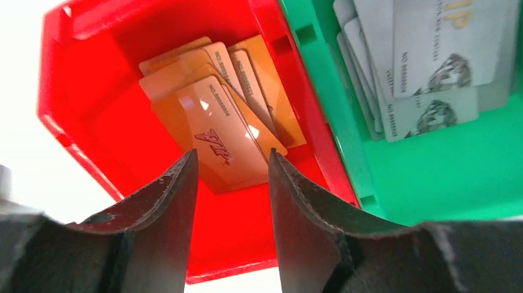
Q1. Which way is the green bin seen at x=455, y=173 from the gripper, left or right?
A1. Right.

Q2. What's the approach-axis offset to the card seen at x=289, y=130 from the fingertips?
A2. 51 mm.

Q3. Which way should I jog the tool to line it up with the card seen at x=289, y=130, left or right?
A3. Right.

